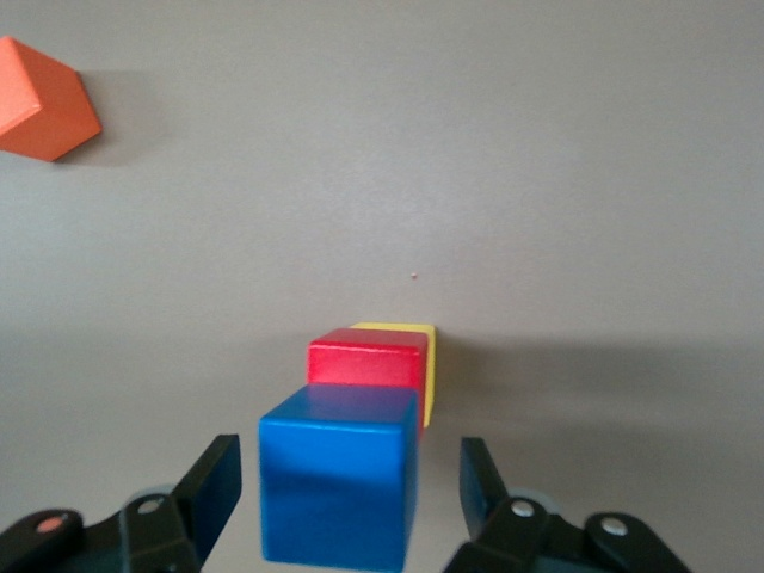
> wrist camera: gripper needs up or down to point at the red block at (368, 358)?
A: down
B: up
B: up
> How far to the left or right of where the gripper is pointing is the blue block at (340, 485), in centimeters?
Left 0.3 cm.
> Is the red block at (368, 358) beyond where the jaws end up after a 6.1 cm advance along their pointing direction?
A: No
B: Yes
A: No
